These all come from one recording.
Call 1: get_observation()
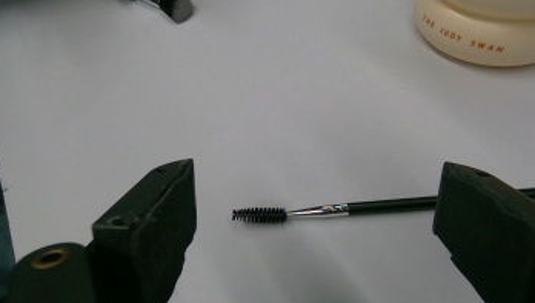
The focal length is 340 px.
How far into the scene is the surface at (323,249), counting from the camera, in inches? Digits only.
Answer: 6.0
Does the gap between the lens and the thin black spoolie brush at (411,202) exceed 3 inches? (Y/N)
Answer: Y
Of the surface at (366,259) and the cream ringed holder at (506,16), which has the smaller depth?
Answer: surface at (366,259)
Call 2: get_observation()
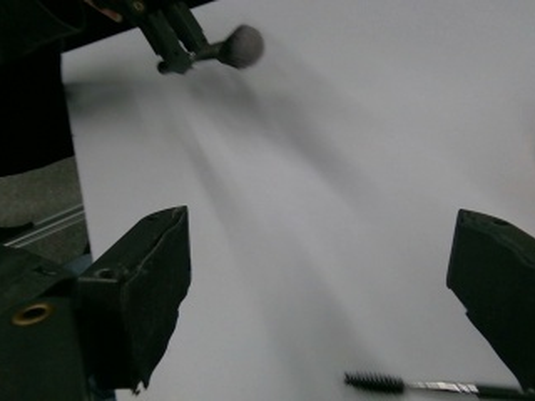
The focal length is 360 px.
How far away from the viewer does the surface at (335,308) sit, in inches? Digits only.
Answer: 7.6
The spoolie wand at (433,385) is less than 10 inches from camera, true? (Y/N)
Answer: Y
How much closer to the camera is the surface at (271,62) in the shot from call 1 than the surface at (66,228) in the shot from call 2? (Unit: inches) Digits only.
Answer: 39.0
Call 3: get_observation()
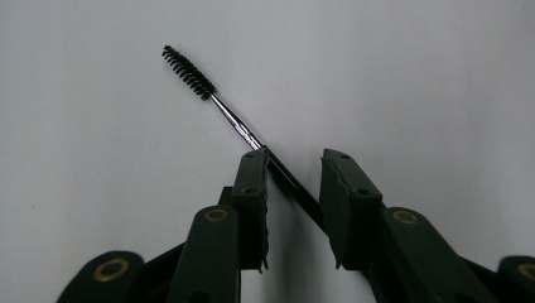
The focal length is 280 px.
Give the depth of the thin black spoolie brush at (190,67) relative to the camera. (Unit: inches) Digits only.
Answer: 4.5
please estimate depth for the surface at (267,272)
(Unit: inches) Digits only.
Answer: 4.2
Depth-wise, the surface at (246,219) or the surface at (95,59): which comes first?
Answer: surface at (246,219)
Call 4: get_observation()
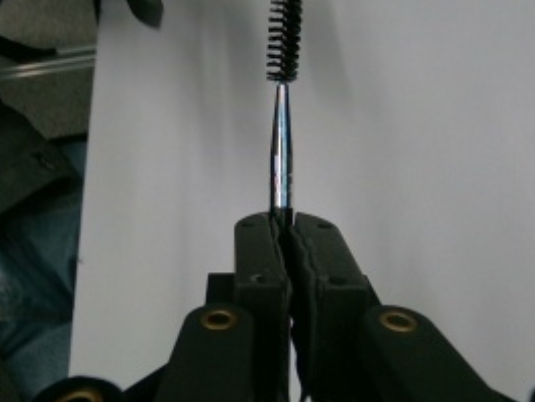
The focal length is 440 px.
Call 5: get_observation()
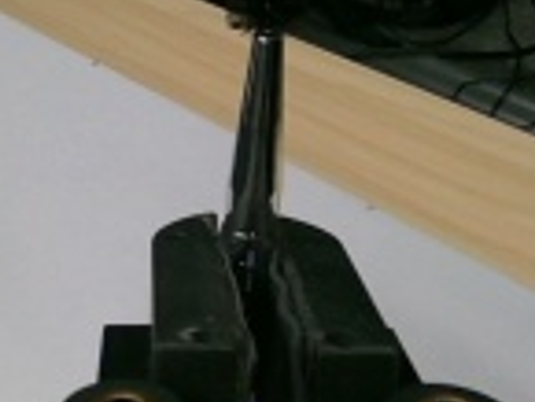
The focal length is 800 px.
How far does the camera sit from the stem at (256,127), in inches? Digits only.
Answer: 4.0
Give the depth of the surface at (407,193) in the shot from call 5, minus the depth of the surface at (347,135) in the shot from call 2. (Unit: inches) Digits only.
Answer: 5.2
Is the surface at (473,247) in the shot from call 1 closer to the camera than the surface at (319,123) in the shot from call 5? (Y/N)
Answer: Y
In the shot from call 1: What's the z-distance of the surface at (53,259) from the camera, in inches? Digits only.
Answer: 2.6
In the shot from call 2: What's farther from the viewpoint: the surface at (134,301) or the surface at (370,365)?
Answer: surface at (370,365)
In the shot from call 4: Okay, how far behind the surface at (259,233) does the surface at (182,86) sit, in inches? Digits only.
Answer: 7.7
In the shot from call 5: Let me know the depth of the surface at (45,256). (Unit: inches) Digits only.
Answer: 15.1
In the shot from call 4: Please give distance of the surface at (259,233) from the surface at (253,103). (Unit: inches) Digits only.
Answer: 7.7
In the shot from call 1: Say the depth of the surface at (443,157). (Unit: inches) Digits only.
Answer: 6.7
